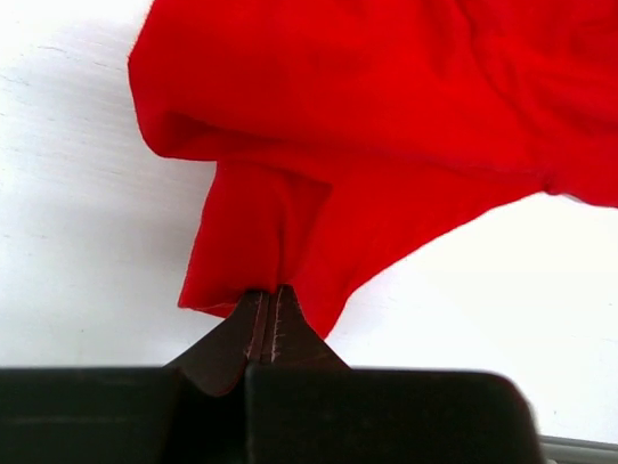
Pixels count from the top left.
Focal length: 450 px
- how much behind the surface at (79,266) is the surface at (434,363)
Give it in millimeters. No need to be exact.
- about 65 millimetres
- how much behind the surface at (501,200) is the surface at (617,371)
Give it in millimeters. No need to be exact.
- about 87 millimetres
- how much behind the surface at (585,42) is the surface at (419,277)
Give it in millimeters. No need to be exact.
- about 56 millimetres
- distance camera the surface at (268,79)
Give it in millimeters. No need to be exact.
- about 166 millimetres
